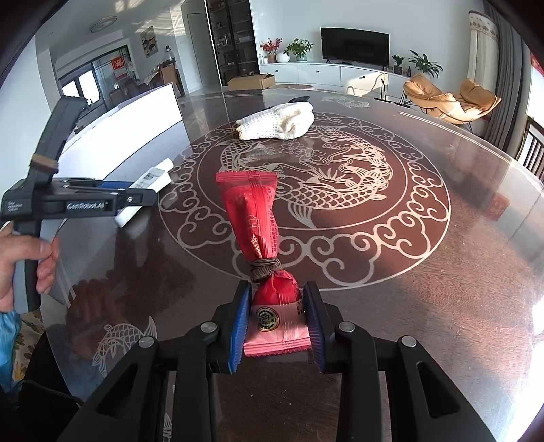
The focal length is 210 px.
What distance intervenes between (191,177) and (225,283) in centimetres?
14.6

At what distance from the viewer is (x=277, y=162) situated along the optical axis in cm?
22.3

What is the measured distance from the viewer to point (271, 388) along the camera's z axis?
0.299 ft

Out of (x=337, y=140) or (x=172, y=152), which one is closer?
(x=337, y=140)

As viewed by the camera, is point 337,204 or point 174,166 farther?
point 174,166

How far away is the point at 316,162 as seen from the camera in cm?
21.6

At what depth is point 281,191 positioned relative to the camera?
19.0 cm

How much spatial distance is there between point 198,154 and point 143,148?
7.00 inches

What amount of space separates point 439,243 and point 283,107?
0.779ft

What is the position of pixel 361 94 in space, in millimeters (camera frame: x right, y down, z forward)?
(1067, -1716, 2010)

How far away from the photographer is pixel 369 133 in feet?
0.855

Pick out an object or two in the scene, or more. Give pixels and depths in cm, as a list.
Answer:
- red packet (253,218): 10.2 cm

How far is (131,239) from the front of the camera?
173 millimetres

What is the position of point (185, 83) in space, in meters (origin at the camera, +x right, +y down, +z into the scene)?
(-1.844, -3.074, 3.190)

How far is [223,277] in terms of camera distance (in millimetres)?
139

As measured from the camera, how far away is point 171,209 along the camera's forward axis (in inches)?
7.58

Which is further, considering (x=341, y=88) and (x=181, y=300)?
(x=341, y=88)

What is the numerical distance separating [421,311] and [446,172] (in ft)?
0.658
